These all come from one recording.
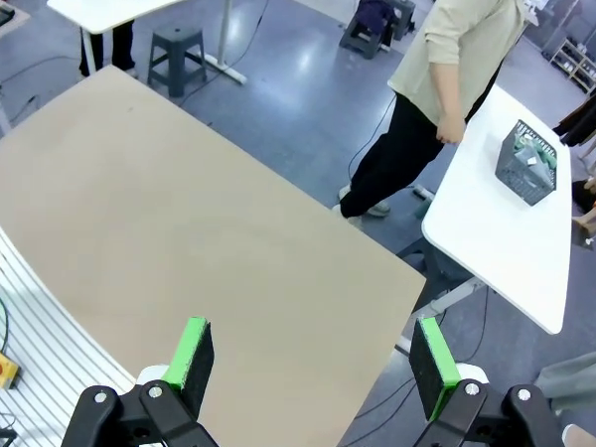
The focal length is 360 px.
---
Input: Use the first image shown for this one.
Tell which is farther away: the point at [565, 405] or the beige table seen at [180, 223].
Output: point at [565, 405]
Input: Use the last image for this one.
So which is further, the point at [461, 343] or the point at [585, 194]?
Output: point at [585, 194]
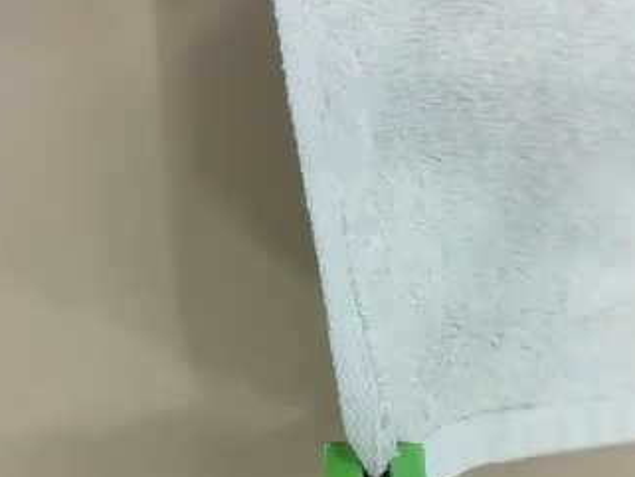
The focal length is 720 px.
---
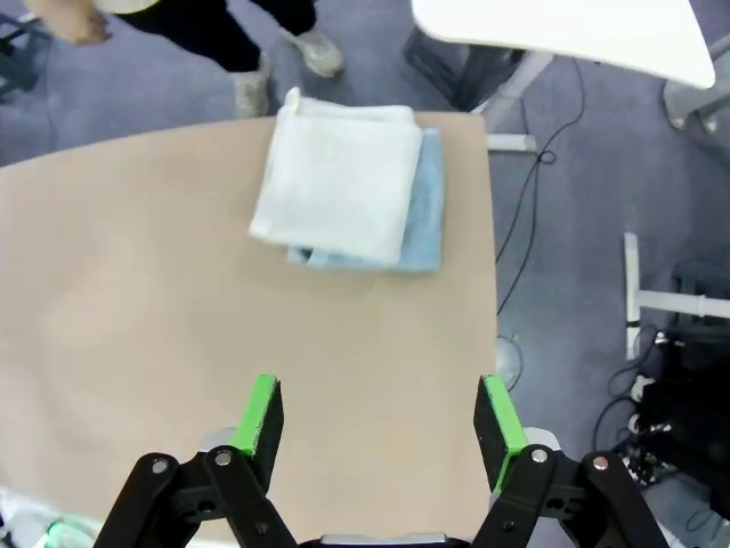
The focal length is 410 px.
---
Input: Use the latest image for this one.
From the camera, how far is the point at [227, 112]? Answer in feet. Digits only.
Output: 4.5
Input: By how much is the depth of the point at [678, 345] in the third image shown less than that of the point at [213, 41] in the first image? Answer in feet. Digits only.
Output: 4.5
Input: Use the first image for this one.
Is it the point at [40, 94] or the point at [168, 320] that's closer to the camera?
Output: point at [168, 320]
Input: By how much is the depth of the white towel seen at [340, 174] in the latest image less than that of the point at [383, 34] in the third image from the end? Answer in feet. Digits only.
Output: 8.7
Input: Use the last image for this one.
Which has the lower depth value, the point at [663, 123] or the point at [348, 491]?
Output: point at [348, 491]
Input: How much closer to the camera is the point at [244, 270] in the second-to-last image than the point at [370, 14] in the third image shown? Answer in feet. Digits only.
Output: 3.9
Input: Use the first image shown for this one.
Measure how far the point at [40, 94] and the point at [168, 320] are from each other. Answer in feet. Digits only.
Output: 7.9
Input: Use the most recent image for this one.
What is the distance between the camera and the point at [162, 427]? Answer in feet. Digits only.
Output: 1.6
